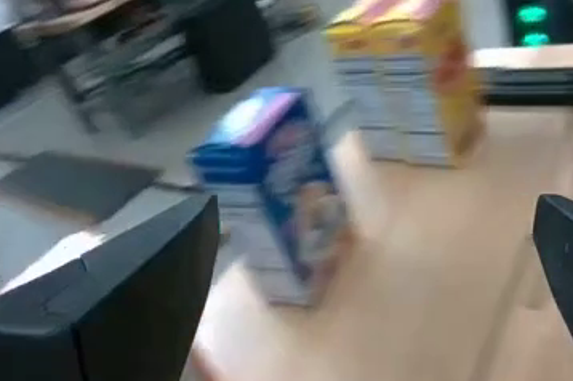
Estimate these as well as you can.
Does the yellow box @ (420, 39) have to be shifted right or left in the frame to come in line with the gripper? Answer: Left.
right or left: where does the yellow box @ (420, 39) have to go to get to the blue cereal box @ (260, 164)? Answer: Left.
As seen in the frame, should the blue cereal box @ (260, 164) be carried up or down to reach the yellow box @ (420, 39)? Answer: Up.
